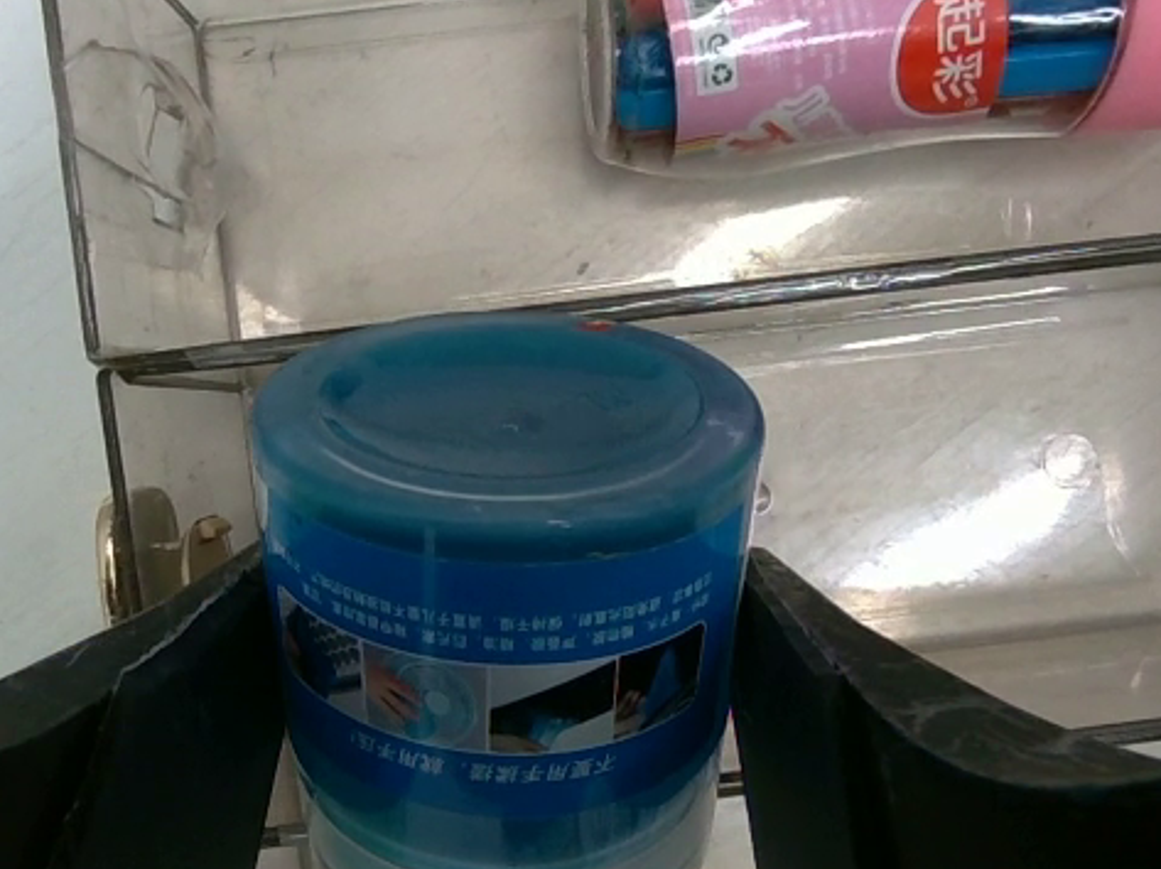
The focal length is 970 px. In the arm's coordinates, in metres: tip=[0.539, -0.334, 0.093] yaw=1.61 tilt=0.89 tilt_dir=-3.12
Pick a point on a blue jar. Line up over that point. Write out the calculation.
Blue jar: pixel (506, 475)
Where the gripper would land: (514, 567)
Offset right in the image ≈ 0.000 m
Offset up in the image ≈ 0.015 m
Image right, in the arm's axes = (cos(yaw), sin(yaw)) = (cos(1.61), sin(1.61)) = (-0.039, 0.999)
Image up, in the arm's axes = (-sin(yaw), cos(yaw)) = (-0.999, -0.039)
Move = offset right × image right + offset up × image up = 0.000 × (-0.039, 0.999) + 0.015 × (-0.999, -0.039) = (-0.015, -0.001) m
New position = tip + move = (0.539, -0.334) + (-0.015, -0.001) = (0.524, -0.335) m
Distance to move = √((-0.015)² + (-0.001)²) = 0.015 m
Lined up before the move (within 0.02 m)? 0.015 < 0.02, so yes
